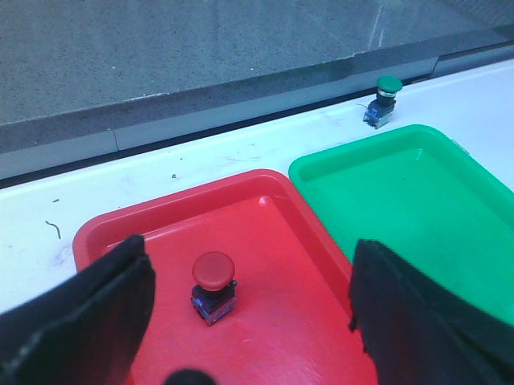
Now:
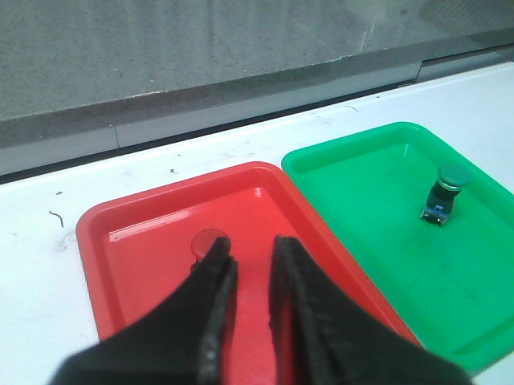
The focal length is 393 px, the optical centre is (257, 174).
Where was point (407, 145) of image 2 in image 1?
[420, 150]
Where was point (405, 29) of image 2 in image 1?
[423, 20]
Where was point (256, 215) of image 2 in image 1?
[261, 227]
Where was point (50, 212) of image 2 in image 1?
[47, 222]
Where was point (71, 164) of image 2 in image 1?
[68, 167]
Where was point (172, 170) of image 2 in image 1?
[173, 175]
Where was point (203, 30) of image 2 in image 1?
[207, 22]
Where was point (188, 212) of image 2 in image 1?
[190, 224]
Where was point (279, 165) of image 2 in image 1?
[285, 173]
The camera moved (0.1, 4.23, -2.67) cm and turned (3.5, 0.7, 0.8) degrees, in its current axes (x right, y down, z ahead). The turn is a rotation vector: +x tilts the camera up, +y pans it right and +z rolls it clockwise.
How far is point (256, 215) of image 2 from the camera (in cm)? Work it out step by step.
Match in image 1: (261, 227)
Lens distortion: small
With the camera's turn undone = (261, 227) rotated by (-3.5, -0.7, -0.8) degrees = (257, 252)
Shift in y = 252 - 215 = 37 px
Pixels from centre = 252 - 174 = 78 px
Depth = (focal length * move down - pixels from centre * move ahead) / shift = (393 * 4.23 - 78 * (-2.67)) / 37 = (1662.39 - (-208.26)) / 37 = 1870.65 / 37 = 50.6 cm
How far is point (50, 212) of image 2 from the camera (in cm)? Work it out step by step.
Match in image 1: (47, 222)
Lens distortion: small
With the camera's turn undone = (47, 222) rotated by (-3.5, -0.7, -0.8) degrees = (40, 250)
Shift in y = 250 - 212 = 38 px
Pixels from centre = 250 - 174 = 76 px
Depth = (focal length * move down - pixels from centre * move ahead) / shift = (393 * 4.23 - 76 * (-2.67)) / 38 = (1662.39 - (-202.92)) / 38 = 1865.31 / 38 = 49.1 cm
